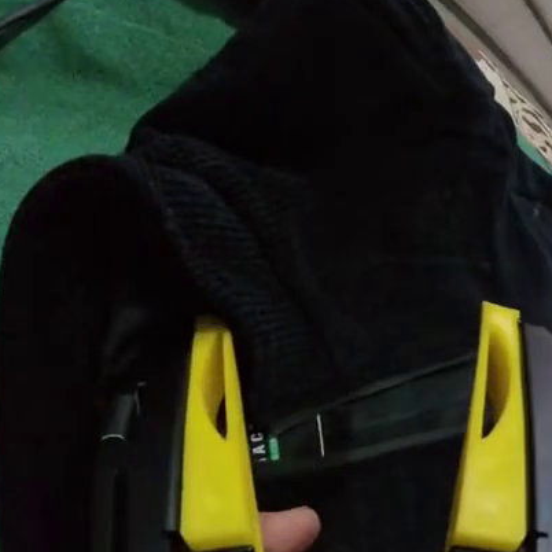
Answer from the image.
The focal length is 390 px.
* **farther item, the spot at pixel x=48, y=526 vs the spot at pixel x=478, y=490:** the spot at pixel x=48, y=526
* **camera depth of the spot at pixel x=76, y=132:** 19 centimeters
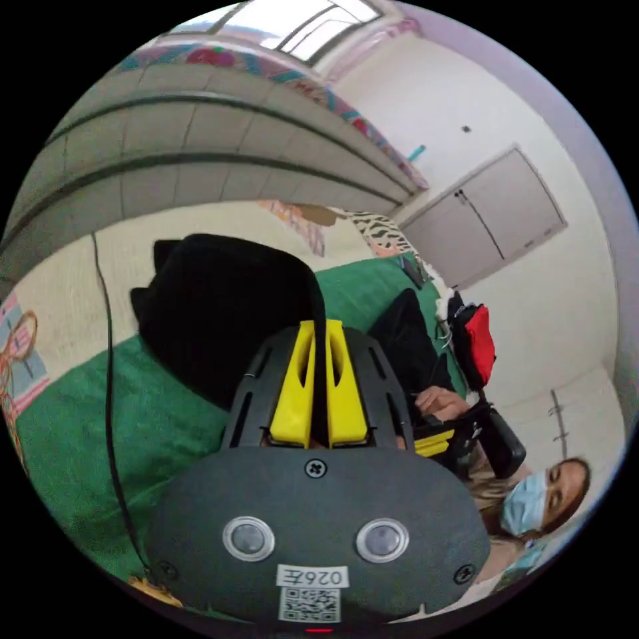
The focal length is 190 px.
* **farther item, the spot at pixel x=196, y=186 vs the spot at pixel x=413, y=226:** the spot at pixel x=413, y=226
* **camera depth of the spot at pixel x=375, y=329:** 42 centimeters
